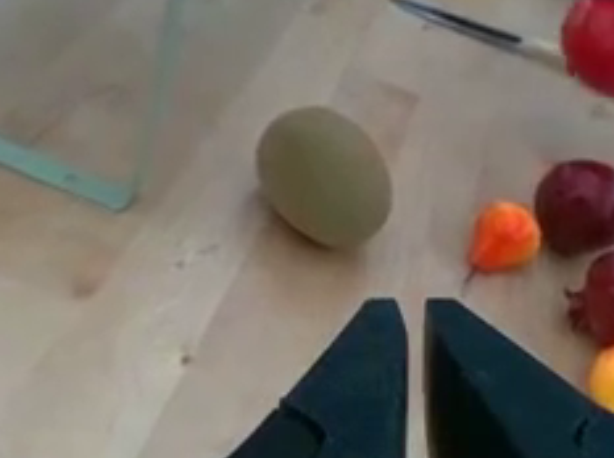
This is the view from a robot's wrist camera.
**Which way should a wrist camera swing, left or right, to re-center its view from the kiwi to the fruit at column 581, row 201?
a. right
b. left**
a

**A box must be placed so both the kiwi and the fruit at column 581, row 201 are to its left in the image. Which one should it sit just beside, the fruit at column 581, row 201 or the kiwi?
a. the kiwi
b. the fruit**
b

